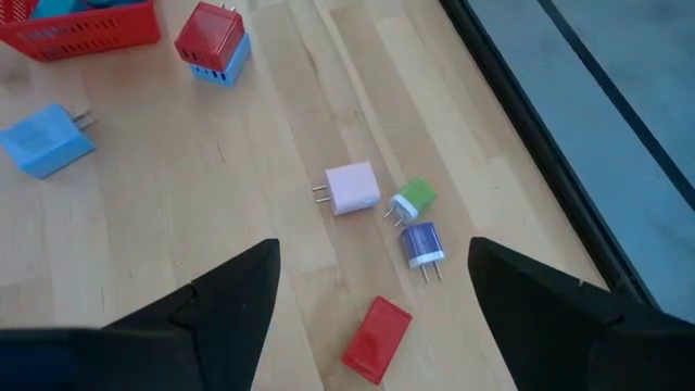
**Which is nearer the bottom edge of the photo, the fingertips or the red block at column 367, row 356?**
The red block at column 367, row 356.

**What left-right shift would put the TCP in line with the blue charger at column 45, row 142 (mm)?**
278 mm left.

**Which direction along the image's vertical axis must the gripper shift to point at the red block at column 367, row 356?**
Down.

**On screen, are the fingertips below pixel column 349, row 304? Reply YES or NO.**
NO.

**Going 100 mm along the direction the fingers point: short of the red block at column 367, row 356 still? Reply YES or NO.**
YES.

